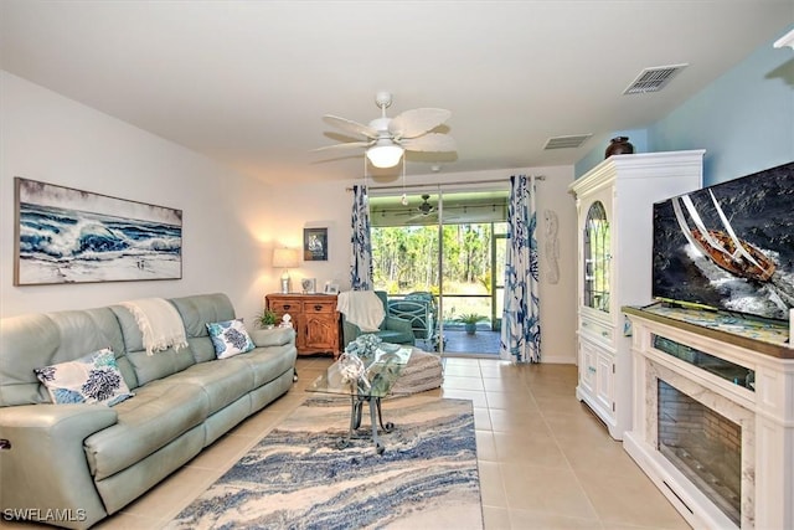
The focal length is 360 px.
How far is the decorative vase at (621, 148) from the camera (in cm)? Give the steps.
Opposite edges: (604, 153), (634, 147)
Real span ≈ 25.4 cm
Span in the image = sqrt((634 - 604)^2 + (153 - 147)^2) = 31 px
Distance from the camera = focal length * real span / span in the image = 360 * 25.4 / 31 = 295.0 cm
